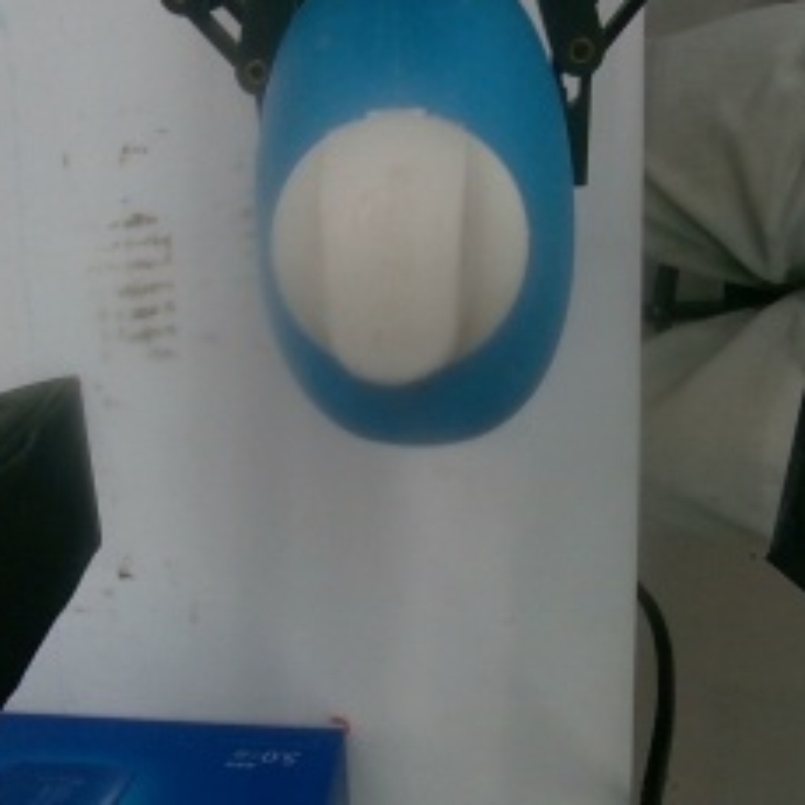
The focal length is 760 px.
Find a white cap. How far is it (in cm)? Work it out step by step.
Pixel: (400, 218)
Opposite edges: (308, 333), (489, 152)
Size in pixels = √((489 - 308)² + (333 - 152)²) = 256 px
Actual size ≈ 3.0 cm
Depth = focal length · actual size / size in pixels = 760 · 3.0 / 256 = 8.9 cm
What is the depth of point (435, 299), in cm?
8.7
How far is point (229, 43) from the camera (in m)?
0.169
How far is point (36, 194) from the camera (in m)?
0.378
